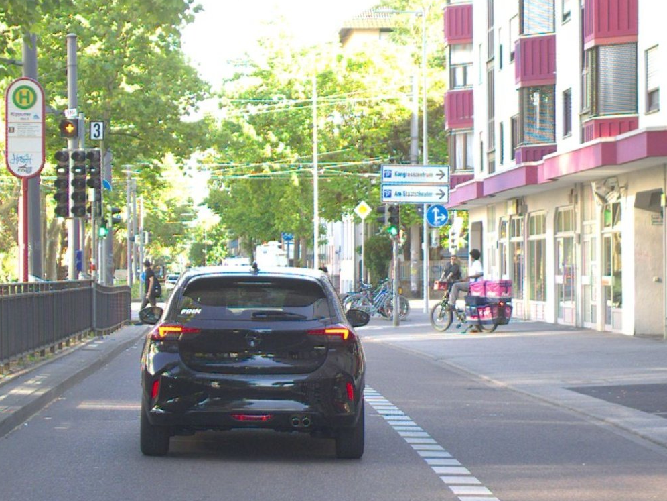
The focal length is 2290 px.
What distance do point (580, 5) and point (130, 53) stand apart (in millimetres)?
11441

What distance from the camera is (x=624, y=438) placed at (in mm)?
19250

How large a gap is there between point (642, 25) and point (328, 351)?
1242 inches

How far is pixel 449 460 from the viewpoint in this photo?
1704 centimetres

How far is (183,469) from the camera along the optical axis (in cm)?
1595

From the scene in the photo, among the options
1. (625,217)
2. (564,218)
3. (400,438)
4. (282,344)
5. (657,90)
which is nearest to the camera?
(282,344)

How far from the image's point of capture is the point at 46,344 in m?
26.9

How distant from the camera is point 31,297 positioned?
25.5 meters

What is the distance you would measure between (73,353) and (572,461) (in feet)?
42.4

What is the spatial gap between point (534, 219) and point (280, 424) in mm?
50246

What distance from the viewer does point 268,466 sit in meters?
16.2

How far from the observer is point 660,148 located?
41.5 meters

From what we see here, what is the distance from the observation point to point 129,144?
5363 centimetres

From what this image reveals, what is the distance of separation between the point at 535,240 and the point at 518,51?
6014 millimetres

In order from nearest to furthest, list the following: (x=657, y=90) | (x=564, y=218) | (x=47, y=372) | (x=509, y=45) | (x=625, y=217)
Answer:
(x=47, y=372)
(x=657, y=90)
(x=625, y=217)
(x=564, y=218)
(x=509, y=45)

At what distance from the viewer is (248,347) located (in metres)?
16.4

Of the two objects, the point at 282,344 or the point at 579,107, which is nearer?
the point at 282,344

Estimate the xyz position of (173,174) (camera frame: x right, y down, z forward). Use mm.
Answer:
(-3811, -1812, 54643)

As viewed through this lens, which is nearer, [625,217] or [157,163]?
[625,217]

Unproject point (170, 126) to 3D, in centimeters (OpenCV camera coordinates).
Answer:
(-380, -287, 5359)

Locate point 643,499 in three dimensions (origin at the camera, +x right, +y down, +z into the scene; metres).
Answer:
(1.96, 1.57, 14.54)

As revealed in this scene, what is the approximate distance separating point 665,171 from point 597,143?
1.59m

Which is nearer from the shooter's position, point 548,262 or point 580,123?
point 580,123
